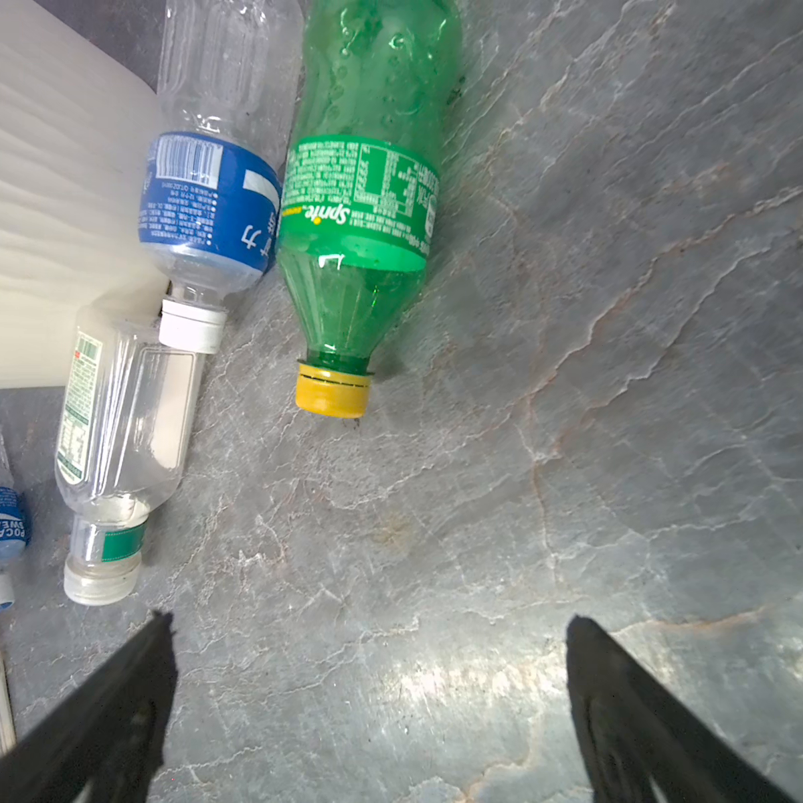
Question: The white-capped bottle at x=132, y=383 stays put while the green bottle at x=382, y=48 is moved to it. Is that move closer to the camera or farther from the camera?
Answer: farther

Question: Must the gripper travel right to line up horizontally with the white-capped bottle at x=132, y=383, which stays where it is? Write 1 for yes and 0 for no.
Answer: 0

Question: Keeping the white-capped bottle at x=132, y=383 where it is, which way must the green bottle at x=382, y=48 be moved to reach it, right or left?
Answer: left

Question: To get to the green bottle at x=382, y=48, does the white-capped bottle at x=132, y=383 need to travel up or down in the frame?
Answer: up

